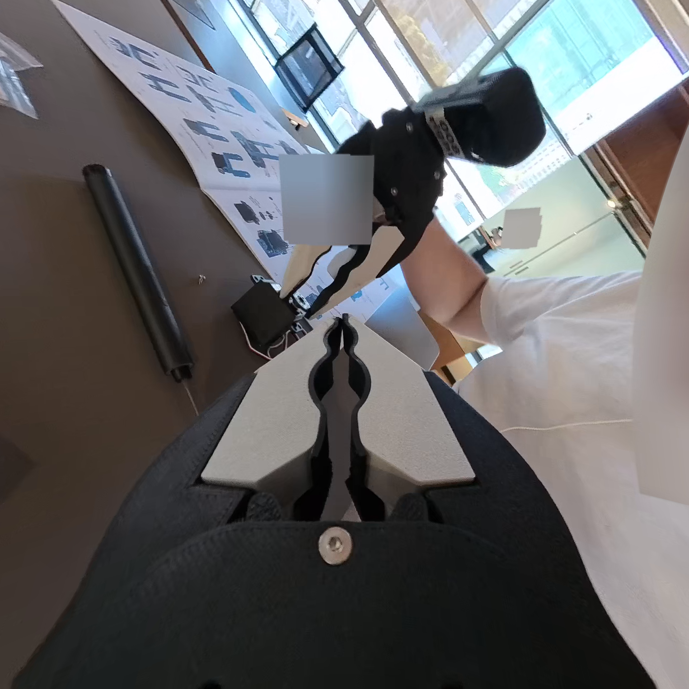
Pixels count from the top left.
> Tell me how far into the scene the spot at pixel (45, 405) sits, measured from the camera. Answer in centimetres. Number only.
13.3
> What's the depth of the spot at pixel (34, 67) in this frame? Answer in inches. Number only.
8.4
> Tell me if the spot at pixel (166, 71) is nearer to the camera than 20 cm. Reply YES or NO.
NO.
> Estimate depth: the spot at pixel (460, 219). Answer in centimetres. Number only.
310.6
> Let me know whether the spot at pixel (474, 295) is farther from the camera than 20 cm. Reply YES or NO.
YES.
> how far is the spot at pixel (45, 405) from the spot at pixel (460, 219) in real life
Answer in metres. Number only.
3.554
